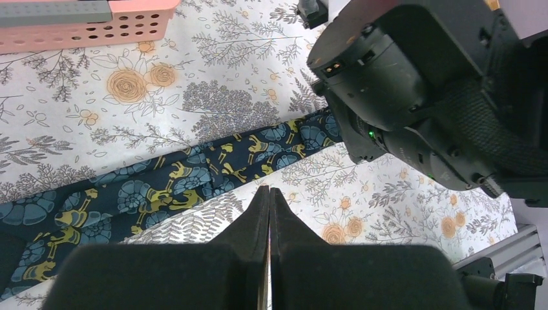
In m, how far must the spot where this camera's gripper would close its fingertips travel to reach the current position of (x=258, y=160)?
0.201

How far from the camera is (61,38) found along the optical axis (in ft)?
0.869

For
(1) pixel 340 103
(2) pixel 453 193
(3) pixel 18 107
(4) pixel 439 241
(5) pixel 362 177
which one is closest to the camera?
(1) pixel 340 103

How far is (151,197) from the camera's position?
29.4 cm

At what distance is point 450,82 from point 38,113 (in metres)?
0.341

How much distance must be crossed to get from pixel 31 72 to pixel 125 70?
0.082 meters

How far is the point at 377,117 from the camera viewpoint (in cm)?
14.1

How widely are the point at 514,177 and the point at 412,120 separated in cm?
4.9

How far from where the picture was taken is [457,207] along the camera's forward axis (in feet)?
1.729

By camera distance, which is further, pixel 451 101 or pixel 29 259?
pixel 29 259

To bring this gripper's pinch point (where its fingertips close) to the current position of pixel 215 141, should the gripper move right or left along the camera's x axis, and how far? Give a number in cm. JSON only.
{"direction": "left", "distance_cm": 6.9}

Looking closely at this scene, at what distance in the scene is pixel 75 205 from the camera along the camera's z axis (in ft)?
0.864

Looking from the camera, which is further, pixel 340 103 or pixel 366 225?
pixel 366 225

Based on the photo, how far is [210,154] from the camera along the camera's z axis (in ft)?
1.038

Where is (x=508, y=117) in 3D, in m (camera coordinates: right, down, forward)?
(0.099, -0.017, 0.117)

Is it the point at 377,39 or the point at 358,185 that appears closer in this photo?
the point at 377,39

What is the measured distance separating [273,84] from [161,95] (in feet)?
0.488

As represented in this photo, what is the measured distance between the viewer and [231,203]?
33.7 centimetres

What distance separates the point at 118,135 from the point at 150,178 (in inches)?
2.24

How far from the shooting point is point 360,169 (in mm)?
436

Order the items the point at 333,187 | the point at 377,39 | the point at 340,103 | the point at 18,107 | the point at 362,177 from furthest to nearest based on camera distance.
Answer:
the point at 362,177 > the point at 333,187 > the point at 18,107 > the point at 340,103 > the point at 377,39

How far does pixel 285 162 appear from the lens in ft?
1.213

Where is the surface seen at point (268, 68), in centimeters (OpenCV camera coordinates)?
(-1.0, -12.6, 39.0)

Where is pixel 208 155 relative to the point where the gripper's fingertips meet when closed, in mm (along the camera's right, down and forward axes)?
(-74, -21, 165)

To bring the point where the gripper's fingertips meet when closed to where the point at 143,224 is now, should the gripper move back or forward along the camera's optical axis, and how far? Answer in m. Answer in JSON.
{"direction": "forward", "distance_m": 0.136}

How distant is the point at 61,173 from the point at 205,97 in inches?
6.65

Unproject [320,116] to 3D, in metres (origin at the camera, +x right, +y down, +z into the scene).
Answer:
(0.061, -0.056, 0.377)
